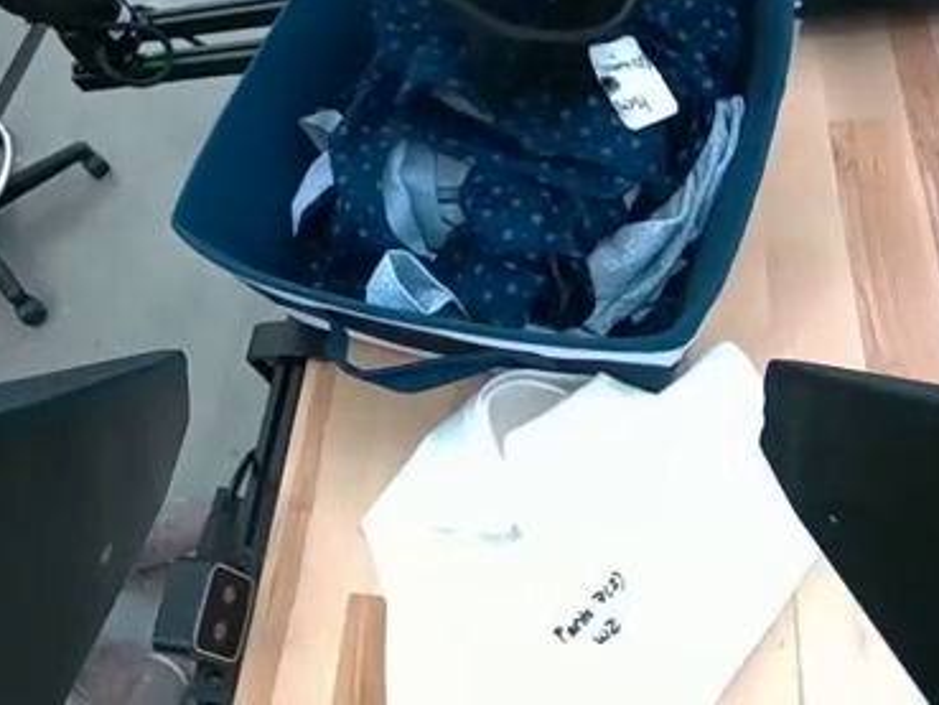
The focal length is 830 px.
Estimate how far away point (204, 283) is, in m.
1.745
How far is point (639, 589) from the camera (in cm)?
39.1
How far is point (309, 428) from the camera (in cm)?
50.7
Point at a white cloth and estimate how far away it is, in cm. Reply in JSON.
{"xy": [591, 548], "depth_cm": 39.9}
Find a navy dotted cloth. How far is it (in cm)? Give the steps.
Location: (502, 103)
Edge pixels: (358, 86), (682, 175)
Size in pixels = √((682 - 358)² + (175 - 86)²) = 336 px
Physical size ≈ 18.8 cm
Distance = focal length · physical size / size in pixels = 830 · 18.8 / 336 = 46.4 cm
